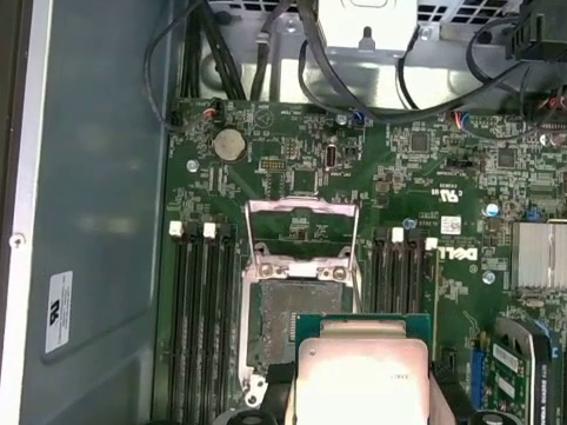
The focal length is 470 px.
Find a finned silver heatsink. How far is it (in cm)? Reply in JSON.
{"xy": [547, 251], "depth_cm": 29.5}
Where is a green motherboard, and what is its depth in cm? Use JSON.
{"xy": [446, 199], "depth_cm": 30.5}
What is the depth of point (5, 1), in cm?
15.1
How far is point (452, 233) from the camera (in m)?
0.304
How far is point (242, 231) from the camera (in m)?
0.299
